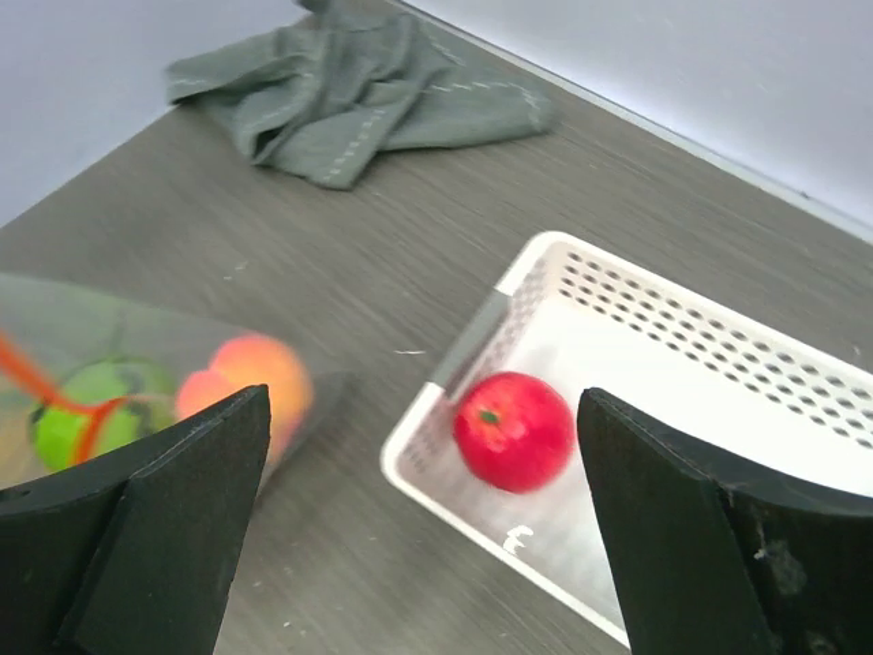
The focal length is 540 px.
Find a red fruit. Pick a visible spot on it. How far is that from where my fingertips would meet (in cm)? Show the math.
Where the fingertips would meet: at (421, 398), depth: about 14.9 cm
Red fruit: at (513, 422), depth: about 33.5 cm
Forward = object depth - fingertip depth = 33.5 - 14.9 = 18.6 cm
Right of the fingertips: about 5.5 cm
Down from the fingertips: about 3.7 cm
Total distance = sqrt(forward^2 + right^2 + down^2) = sqrt(18.6^2 + 5.5^2 + 3.7^2) = 19.7 cm
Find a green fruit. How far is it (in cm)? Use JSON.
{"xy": [111, 378], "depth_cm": 30.6}
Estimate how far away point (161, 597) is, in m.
0.09
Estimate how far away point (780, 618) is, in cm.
6.5
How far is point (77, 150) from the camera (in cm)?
60.9
